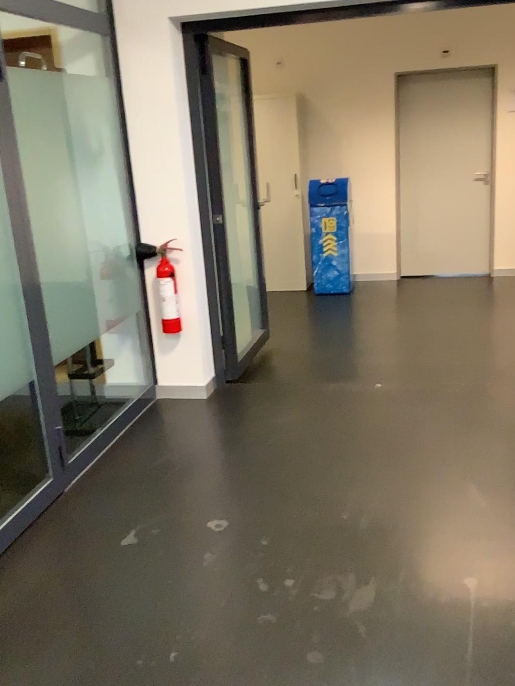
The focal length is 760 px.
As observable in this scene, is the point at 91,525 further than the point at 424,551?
Yes

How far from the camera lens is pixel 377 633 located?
88.6 inches

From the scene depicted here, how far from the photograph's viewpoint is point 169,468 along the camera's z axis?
11.6 ft

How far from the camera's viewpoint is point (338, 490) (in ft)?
10.4

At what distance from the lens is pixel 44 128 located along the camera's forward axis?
3.93 m

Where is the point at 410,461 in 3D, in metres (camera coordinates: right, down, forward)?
(0.68, 0.53, 3.38)

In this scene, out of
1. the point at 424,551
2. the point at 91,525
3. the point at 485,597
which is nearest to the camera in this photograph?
the point at 485,597

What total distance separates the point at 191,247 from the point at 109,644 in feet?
7.86

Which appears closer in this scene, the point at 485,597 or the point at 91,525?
the point at 485,597

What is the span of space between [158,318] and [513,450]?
6.79 ft

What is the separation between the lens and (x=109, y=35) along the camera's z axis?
3.98m

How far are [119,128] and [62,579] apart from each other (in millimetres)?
2436

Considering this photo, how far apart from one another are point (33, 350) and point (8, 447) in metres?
0.96

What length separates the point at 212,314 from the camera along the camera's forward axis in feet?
14.6

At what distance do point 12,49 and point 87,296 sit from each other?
1.35 meters

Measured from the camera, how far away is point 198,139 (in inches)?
164

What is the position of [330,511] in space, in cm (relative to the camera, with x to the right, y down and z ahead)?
(29, 67, 300)

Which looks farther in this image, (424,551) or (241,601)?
(424,551)

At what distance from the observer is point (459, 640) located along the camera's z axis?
7.17 ft

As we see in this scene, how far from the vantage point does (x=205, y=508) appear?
10.3ft

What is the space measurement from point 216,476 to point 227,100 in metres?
2.56

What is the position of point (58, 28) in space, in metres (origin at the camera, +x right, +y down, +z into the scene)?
(-1.05, -1.66, 4.04)

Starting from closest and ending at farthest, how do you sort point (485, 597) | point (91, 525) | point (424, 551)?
point (485, 597) < point (424, 551) < point (91, 525)
